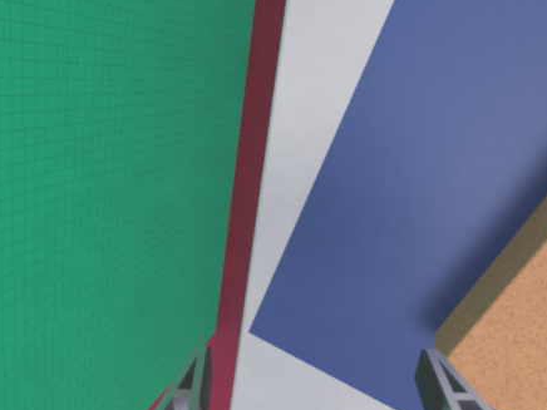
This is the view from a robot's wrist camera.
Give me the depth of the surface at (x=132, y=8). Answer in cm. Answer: I'd estimate 69.0cm.
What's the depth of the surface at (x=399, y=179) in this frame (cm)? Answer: 26.7cm, roughly.
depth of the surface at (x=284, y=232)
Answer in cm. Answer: Roughly 29.0cm.
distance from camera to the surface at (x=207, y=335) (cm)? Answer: That's 127.0cm.
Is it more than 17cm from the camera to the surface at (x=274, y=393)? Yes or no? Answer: Yes.
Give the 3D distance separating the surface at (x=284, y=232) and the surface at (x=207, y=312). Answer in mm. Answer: Roughly 990mm.
